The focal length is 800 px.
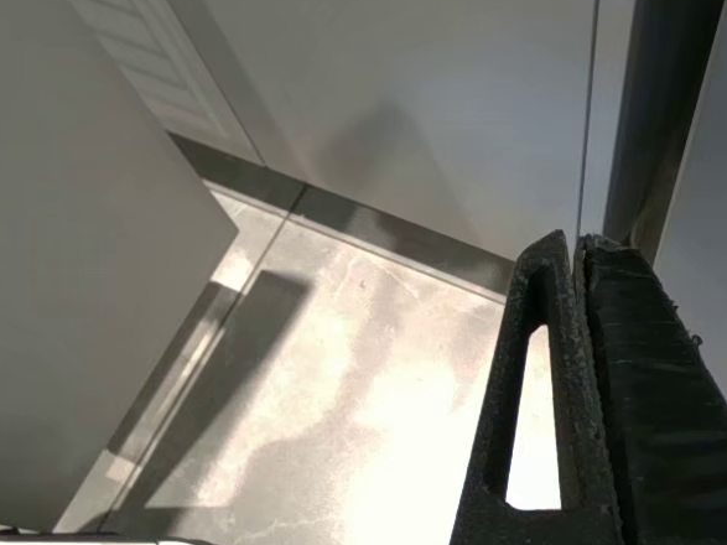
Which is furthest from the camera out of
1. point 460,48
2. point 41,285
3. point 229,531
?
point 229,531

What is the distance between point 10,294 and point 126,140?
0.434 feet

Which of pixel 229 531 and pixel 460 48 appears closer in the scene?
pixel 460 48

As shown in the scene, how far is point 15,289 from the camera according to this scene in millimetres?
575

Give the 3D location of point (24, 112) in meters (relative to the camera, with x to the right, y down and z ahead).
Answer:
(-0.200, -0.096, 0.528)

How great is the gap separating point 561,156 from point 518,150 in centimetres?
3.1

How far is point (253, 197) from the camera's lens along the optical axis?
0.913m

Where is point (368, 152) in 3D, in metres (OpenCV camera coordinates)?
(0.006, -0.095, 0.653)

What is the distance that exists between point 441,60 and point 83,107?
241 millimetres

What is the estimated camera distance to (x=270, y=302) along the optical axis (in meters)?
0.859

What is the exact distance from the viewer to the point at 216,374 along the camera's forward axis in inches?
33.01

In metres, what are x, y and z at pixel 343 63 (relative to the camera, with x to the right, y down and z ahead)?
(-0.011, -0.141, 0.556)

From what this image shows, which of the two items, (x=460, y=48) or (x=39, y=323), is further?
(x=39, y=323)

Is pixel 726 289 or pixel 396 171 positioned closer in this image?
pixel 726 289

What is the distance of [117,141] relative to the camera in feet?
1.996

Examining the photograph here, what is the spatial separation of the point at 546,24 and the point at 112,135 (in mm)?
329

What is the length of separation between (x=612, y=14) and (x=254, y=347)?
0.549 m

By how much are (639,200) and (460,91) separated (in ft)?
0.492

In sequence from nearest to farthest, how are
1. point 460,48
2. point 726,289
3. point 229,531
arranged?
point 726,289
point 460,48
point 229,531

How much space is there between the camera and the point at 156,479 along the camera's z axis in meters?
0.805

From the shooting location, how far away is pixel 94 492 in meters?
0.809

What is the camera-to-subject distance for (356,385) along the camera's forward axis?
0.805m

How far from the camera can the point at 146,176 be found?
649 millimetres
